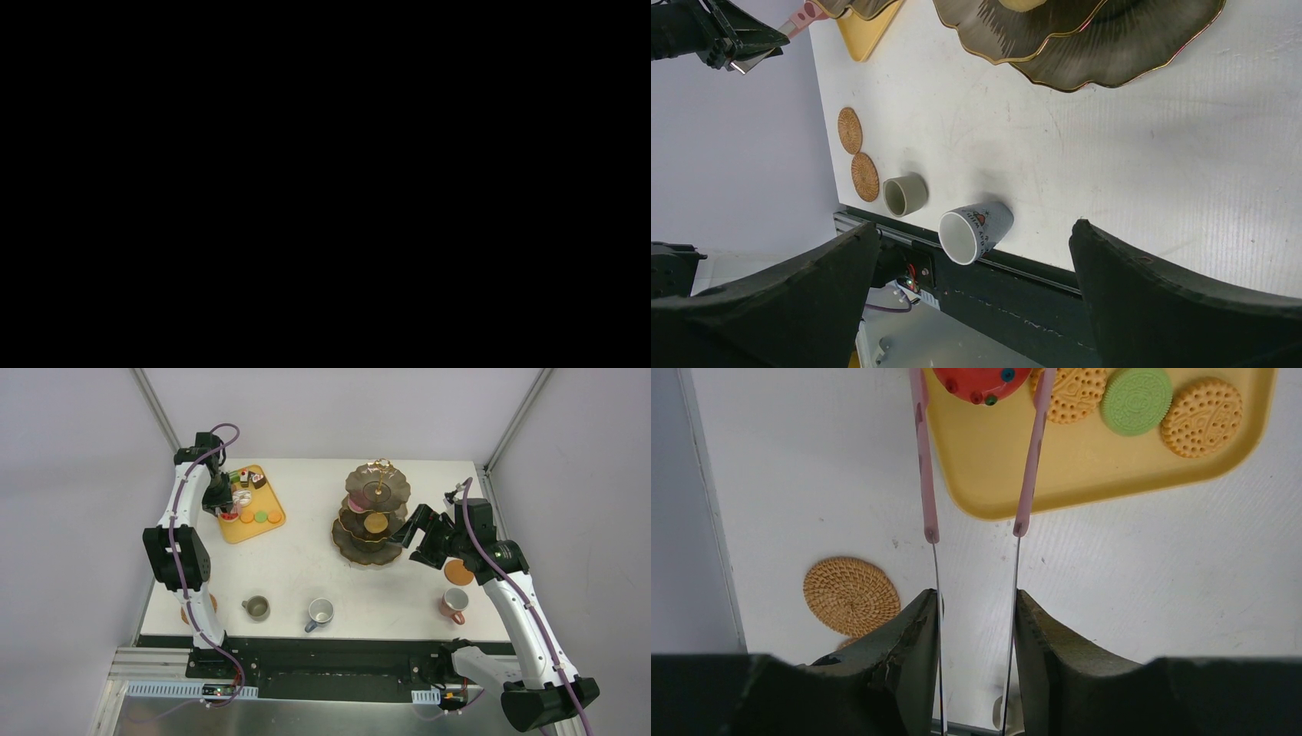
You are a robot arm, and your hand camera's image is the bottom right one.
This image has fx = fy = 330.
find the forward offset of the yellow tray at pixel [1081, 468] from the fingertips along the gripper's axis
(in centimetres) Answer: 13.1 centimetres.
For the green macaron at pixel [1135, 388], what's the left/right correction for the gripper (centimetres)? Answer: 10.1 centimetres right.
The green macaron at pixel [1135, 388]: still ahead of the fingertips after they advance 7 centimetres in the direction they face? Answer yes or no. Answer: Yes.
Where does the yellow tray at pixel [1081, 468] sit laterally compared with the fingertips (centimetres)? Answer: 7.7 centimetres right.
